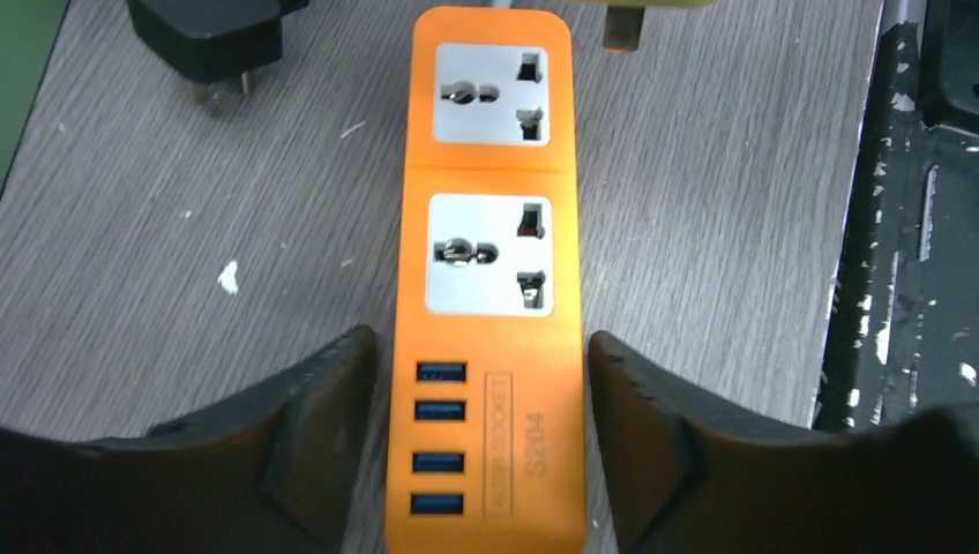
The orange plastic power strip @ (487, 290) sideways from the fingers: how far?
Right by 2 mm.
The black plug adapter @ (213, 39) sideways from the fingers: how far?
Left by 75 mm.
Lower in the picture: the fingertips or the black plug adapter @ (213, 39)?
The fingertips.
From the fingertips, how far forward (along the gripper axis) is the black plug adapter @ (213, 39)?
58 mm.
